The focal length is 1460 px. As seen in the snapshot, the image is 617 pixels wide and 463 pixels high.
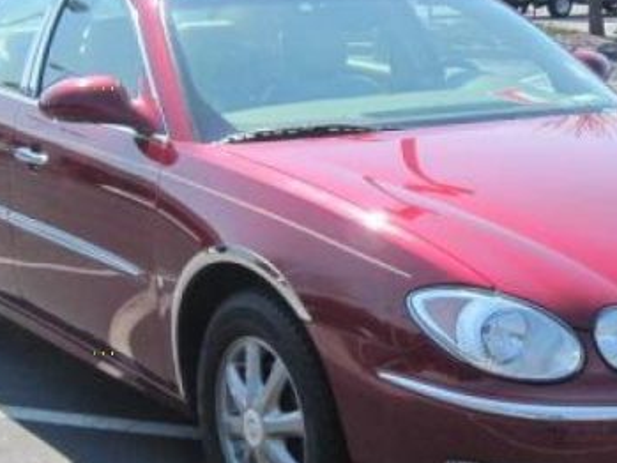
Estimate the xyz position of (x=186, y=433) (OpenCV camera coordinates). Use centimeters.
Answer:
(-43, 72, 526)

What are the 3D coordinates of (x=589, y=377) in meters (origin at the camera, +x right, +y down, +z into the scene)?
(0.64, 0.33, 3.30)

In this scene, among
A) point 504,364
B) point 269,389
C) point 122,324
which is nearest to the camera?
point 504,364

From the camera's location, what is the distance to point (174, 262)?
4.37 metres

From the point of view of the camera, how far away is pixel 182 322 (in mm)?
4390

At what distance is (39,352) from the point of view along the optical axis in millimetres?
6333

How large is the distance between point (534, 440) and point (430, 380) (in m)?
0.30

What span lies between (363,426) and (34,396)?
2.40 m

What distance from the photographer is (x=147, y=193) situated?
4535mm

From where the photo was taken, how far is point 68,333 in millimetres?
5189

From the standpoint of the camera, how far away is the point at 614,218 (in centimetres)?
372

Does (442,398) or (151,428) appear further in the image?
(151,428)

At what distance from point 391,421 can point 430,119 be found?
1.39m

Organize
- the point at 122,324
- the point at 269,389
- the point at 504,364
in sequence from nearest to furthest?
the point at 504,364
the point at 269,389
the point at 122,324

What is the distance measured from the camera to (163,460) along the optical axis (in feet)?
16.4

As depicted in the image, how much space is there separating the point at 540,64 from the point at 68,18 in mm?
1737

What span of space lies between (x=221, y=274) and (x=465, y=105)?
3.68 ft

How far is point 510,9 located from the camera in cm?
579

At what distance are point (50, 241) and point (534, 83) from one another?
69.9 inches

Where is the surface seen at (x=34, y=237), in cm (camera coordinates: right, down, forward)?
(-96, 2, 528)

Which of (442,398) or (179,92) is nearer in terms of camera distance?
(442,398)

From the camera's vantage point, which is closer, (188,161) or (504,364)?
(504,364)

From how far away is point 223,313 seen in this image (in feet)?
13.6
